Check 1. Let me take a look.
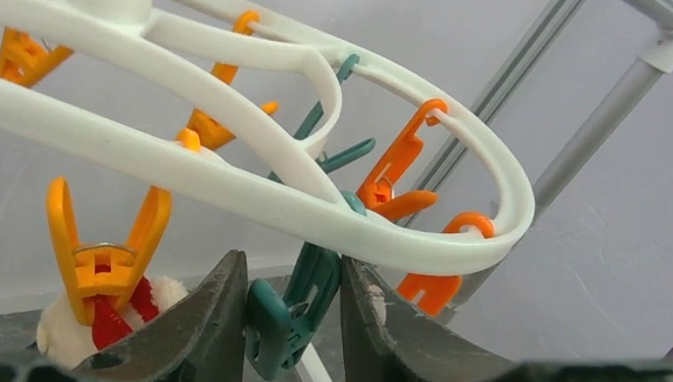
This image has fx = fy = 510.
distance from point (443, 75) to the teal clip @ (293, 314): 63.2 cm
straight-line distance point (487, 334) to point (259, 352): 73.9 cm
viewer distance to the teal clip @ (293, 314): 14.1 cm
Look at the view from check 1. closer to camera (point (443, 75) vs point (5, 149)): point (5, 149)
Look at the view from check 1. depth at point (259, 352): 14.5 cm
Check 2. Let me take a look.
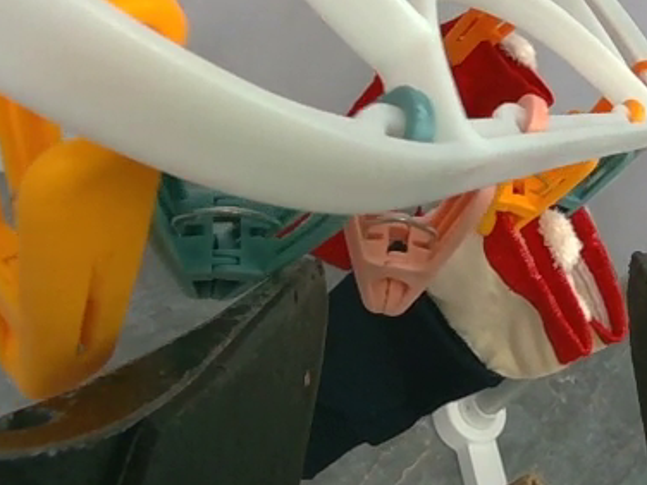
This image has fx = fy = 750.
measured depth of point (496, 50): 23.5 cm
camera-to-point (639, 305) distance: 12.8 cm
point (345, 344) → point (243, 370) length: 21.9 cm
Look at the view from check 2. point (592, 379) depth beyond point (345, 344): 40.1 cm
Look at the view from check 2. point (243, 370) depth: 10.3 cm
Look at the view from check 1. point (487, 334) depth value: 81.3 cm
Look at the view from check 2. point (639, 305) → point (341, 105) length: 56.6 cm
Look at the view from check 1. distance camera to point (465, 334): 84.1 cm
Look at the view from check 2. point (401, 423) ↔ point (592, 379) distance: 46.6 cm
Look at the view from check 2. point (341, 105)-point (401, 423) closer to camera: point (401, 423)
